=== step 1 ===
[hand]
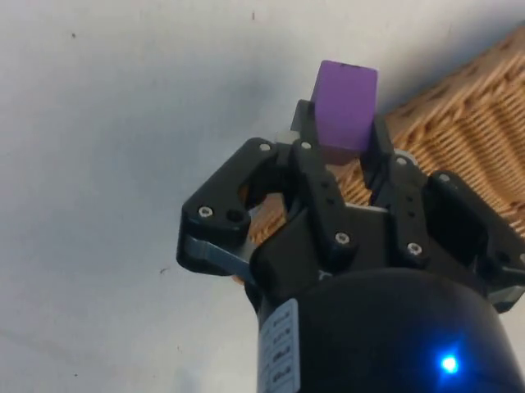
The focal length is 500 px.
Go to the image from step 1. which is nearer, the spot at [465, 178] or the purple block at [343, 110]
the purple block at [343, 110]

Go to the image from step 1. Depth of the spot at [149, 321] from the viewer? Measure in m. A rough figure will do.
0.51 m

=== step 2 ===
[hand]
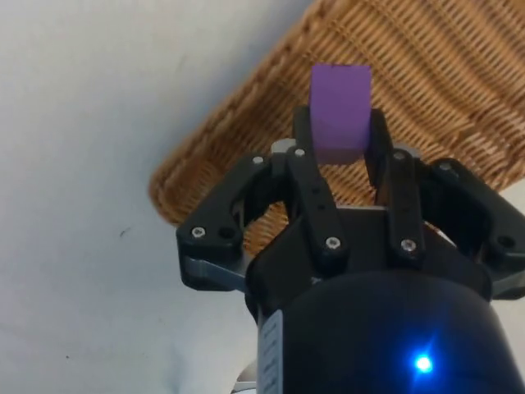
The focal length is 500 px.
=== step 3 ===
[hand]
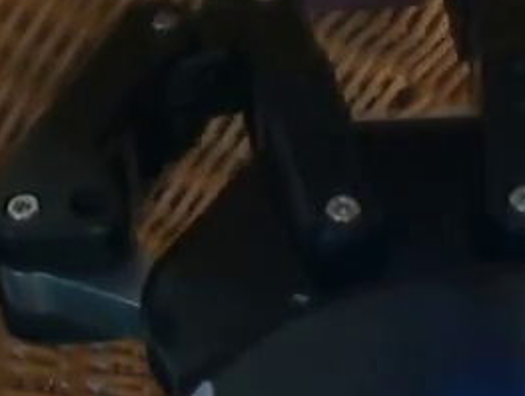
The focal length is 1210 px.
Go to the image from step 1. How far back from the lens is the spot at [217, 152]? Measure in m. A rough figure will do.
0.38 m

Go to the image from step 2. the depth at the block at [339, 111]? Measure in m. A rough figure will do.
0.22 m

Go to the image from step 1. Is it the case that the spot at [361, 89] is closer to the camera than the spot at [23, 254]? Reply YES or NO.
YES

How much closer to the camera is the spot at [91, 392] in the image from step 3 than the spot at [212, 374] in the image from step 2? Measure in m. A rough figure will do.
0.25 m

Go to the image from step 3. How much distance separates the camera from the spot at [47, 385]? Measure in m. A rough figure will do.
0.34 m

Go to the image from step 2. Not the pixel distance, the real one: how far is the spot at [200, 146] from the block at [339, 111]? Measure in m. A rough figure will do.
0.13 m

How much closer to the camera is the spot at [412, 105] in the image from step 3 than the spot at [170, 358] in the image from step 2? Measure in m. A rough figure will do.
0.25 m

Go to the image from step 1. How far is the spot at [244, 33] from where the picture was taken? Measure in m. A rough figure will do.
0.32 m

